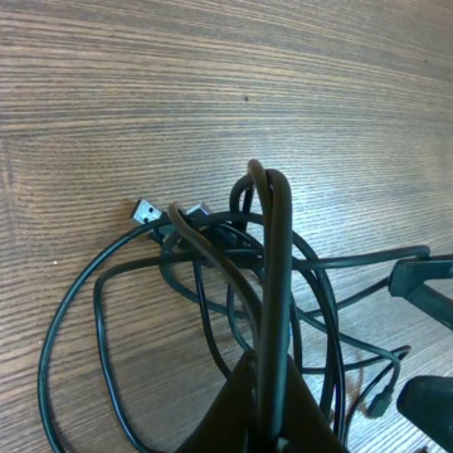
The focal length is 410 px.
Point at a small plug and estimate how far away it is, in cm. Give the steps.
Position in the image: (378, 407)
Endpoints: (371, 417), (390, 388)
Size in the image = sqrt((390 - 371)**2 + (417 - 388)**2) = 35 px
Real size ~ 2.8 cm
Depth = focal length * real size / size in the image = 410 * 2.8 / 35 = 32.8 cm
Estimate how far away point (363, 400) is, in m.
0.298
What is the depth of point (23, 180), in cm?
16.3
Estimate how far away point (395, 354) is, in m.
0.324
